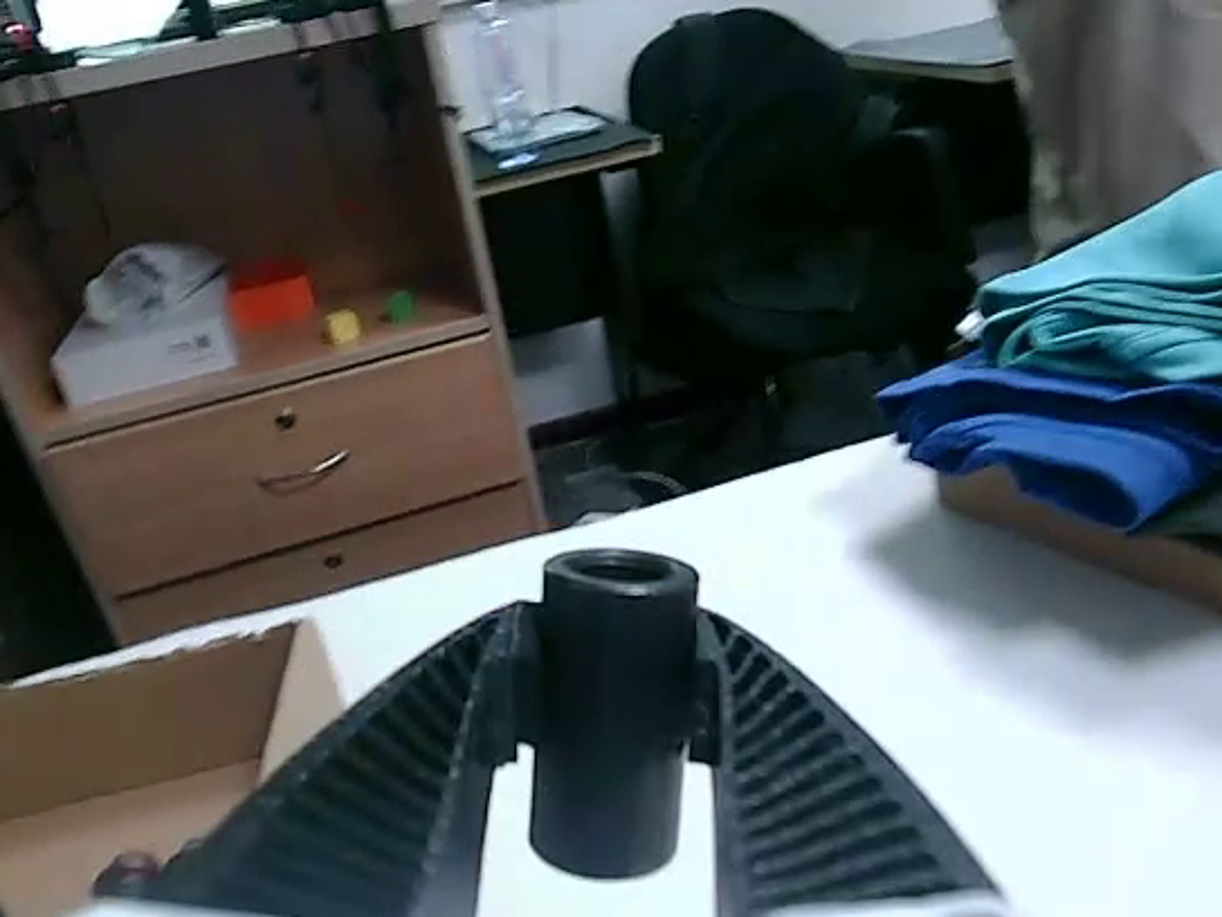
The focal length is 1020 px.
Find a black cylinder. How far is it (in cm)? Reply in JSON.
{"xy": [616, 614], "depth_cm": 12.3}
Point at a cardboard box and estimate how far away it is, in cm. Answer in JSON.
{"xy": [102, 765], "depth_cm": 33.4}
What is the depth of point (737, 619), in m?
0.361
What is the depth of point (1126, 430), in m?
0.302
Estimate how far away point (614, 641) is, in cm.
12.3
